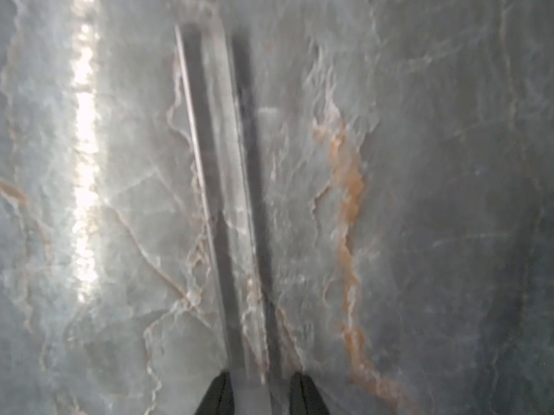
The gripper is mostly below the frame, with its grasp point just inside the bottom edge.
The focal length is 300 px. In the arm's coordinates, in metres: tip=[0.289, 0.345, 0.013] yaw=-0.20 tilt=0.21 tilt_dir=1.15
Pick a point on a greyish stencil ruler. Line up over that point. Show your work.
Greyish stencil ruler: at (201, 41)
Going straight down, the gripper lands at: (259, 392)
Offset right in the picture ≈ -0.014 m
Offset up in the picture ≈ 0.094 m
Picture right, in the arm's axes = (cos(yaw), sin(yaw)) = (cos(-0.20), sin(-0.20)) = (0.980, -0.199)
Picture up, in the arm's axes = (-sin(yaw), cos(yaw)) = (0.199, 0.980)
Move = offset right × picture right + offset up × picture up = -0.014 × (0.980, -0.199) + 0.094 × (0.199, 0.980) = (0.005, 0.095) m
New position = tip + move = (0.289, 0.345) + (0.005, 0.095) = (0.294, 0.440) m
Distance to move = √(0.005² + 0.095²) = 0.095 m
Lined up to begin with (within 0.02 m)? 0.095 ≥ 0.02, so no
